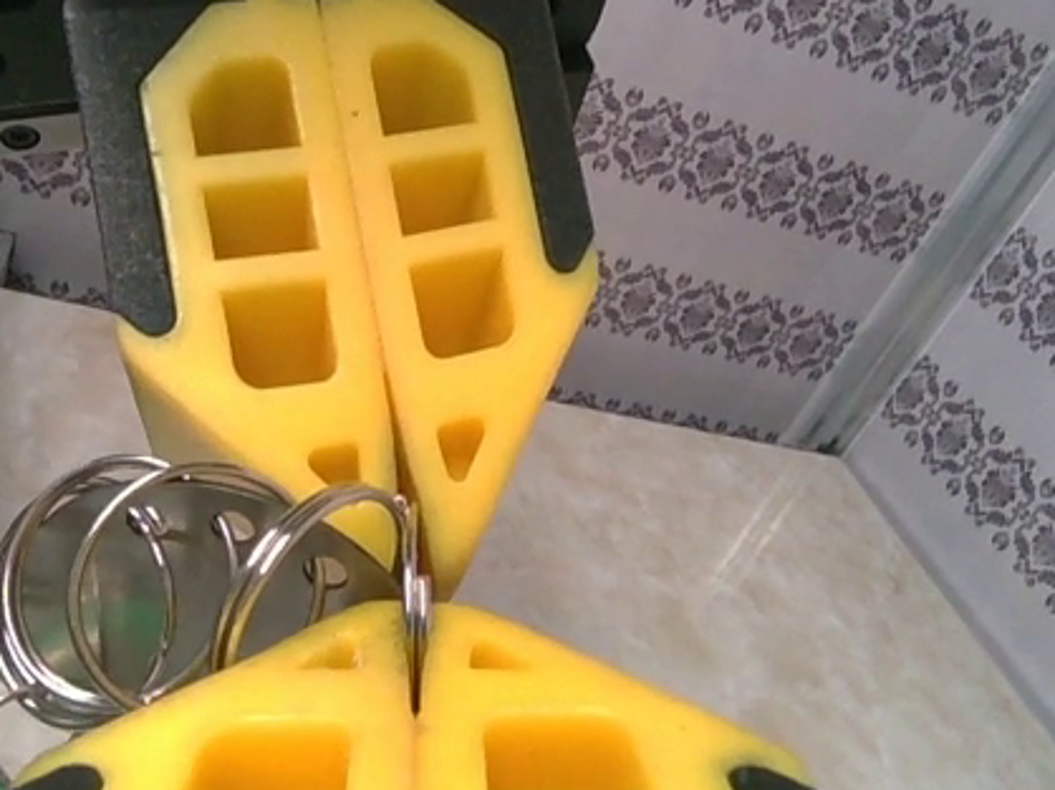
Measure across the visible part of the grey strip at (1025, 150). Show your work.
Actual span ≈ 4.9 cm
Edge pixels: (1001, 133), (1052, 170)
Apparent span = √((1052 - 1001)² + (170 - 133)²) = 63 px
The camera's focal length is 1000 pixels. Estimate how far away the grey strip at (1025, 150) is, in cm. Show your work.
Depth = focal length × actual span / apparent span = 1000 × 4.9 / 63 = 77.8 cm
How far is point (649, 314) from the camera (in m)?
0.84
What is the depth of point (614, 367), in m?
0.87
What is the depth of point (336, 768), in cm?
7.1
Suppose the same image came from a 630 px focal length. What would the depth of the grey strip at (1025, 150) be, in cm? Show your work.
Depth = focal length × actual span / apparent span = 630 × 4.9 / 63 = 49.0 cm
